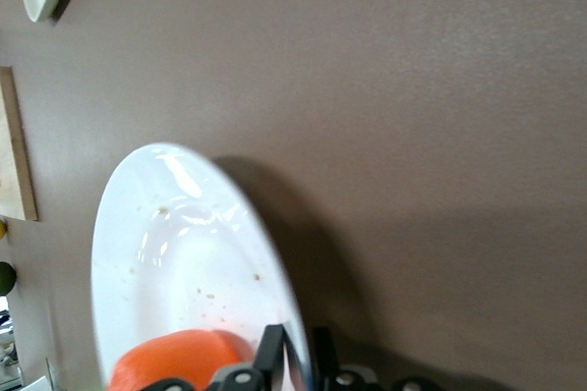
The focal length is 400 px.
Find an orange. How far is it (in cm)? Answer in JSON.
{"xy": [190, 355], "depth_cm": 18.2}
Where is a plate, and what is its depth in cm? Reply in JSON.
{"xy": [186, 259], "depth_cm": 23.4}
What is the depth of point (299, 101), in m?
0.165
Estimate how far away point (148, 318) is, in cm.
25.9
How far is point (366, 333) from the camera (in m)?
0.157
